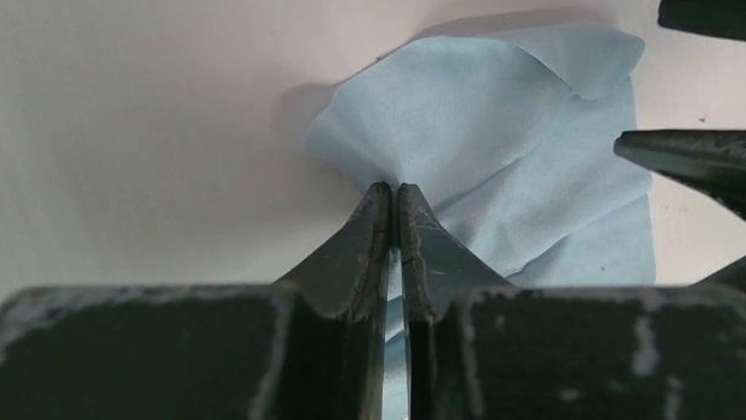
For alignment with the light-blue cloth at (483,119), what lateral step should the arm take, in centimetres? right by 2.8 cm
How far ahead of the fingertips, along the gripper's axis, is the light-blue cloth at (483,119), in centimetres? 2.6 cm
